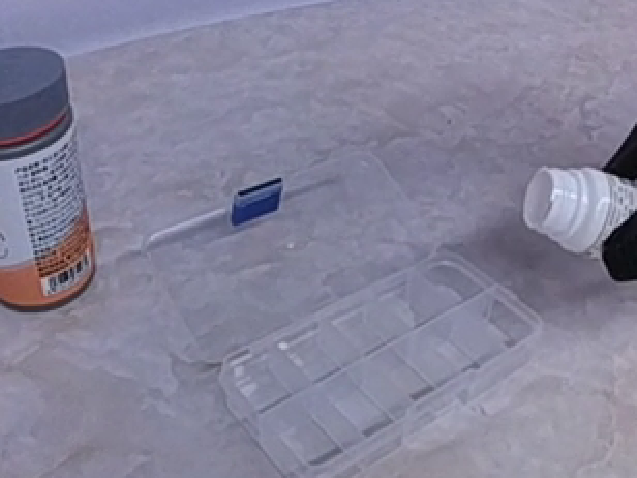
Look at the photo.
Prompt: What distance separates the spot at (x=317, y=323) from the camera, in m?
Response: 0.321 metres.

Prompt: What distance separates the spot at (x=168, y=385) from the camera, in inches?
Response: 11.4 inches.

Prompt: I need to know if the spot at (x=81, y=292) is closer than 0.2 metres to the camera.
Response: No.

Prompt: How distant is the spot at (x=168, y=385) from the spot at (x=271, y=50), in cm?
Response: 32.1 centimetres.

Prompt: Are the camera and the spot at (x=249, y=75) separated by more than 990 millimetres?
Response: No.

